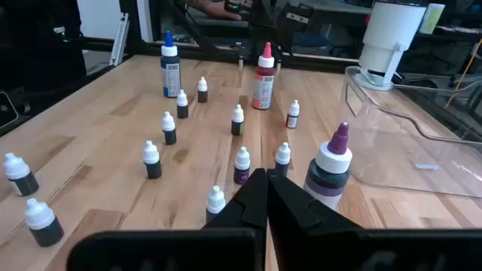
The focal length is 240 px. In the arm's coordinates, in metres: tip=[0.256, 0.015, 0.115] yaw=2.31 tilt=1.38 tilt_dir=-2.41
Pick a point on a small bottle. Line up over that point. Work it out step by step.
Small bottle: at (42, 222)
Going straight down, the gripper lands: below the picture
Gap right in the picture ≈ -0.166 m
Gap up in the picture ≈ 0.045 m
Picture right, in the arm's axes = (cos(yaw), sin(yaw)) = (cos(2.31), sin(2.31)) = (-0.674, 0.739)
Picture up, in the arm's axes = (-sin(yaw), cos(yaw)) = (-0.739, -0.674)
Move = gap right * picture right + gap up * picture up = -0.166 * (-0.674, 0.739) + 0.045 * (-0.739, -0.674) = (0.079, -0.153) m
Target = tip + move = (0.256, 0.015) + (0.079, -0.153) = (0.335, -0.138) m
Length of the move = sqrt(0.079^2 + (-0.153)^2) = 0.172 m
Lined up to begin with (within 0.02 m)? 0.172 >= 0.02, so no
